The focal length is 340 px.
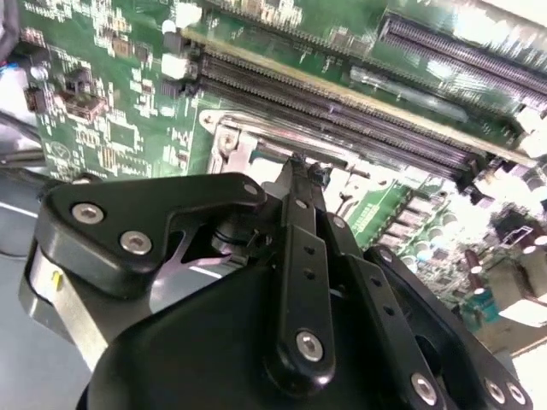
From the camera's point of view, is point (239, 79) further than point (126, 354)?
Yes

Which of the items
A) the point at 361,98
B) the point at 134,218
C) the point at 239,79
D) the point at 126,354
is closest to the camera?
the point at 126,354

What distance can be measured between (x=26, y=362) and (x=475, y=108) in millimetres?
253

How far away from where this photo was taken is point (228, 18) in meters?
0.130

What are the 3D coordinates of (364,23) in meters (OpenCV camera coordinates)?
(0.035, -0.069, 0.129)

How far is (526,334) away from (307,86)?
19.0 centimetres

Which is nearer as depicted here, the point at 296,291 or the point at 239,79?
the point at 296,291

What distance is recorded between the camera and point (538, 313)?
17.9 cm

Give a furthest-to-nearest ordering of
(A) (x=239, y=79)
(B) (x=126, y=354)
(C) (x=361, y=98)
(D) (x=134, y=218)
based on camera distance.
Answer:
(A) (x=239, y=79) → (C) (x=361, y=98) → (D) (x=134, y=218) → (B) (x=126, y=354)

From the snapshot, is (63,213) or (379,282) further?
(379,282)

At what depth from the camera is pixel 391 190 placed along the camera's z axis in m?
0.179

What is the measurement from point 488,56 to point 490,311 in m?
0.169

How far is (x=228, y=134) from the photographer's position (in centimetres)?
16.7

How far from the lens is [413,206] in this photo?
0.576ft

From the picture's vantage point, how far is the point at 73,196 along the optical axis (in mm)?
74

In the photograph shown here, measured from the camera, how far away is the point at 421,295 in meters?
0.104

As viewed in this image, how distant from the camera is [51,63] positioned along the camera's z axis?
0.539 ft

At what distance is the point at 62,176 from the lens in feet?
0.715

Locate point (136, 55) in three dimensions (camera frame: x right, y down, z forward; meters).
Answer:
(-0.062, -0.067, 0.153)

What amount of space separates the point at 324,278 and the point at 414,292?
1.59 inches

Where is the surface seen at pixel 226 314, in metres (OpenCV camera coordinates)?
(-0.009, 0.023, 0.070)

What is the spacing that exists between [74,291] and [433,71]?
14.3 cm

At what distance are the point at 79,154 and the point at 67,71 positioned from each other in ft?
0.182
